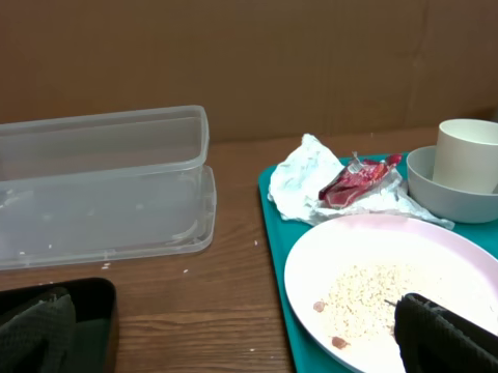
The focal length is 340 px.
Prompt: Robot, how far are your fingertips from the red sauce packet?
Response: 360 mm

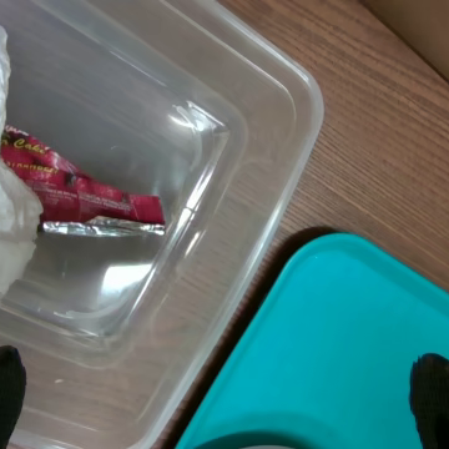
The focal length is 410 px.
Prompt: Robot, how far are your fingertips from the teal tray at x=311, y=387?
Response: 244 mm

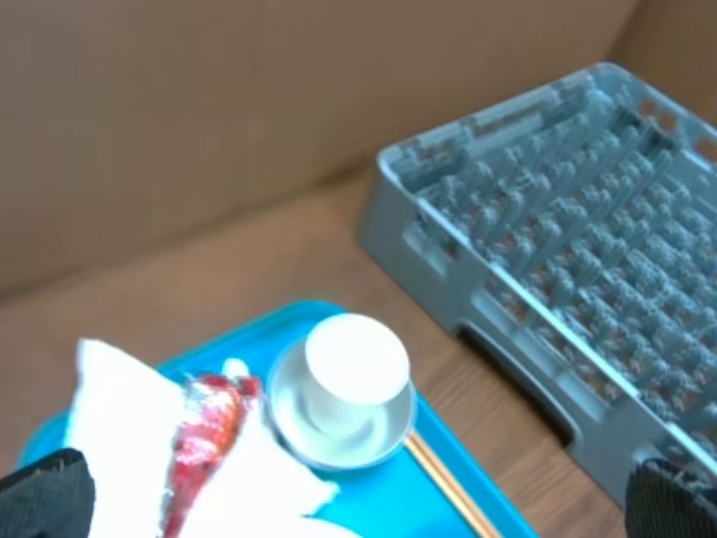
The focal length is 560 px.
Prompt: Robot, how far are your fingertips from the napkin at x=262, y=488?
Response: 367 mm

